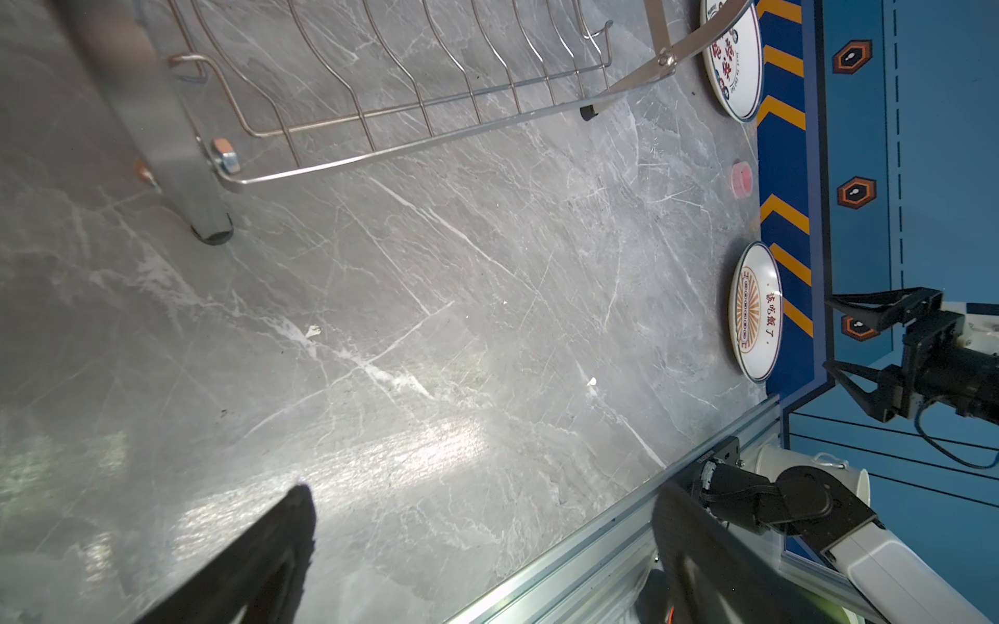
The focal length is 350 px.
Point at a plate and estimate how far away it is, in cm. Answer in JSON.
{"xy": [754, 295], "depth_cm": 55.9}
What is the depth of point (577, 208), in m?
0.322
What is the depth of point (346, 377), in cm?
20.4
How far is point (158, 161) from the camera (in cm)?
8.3
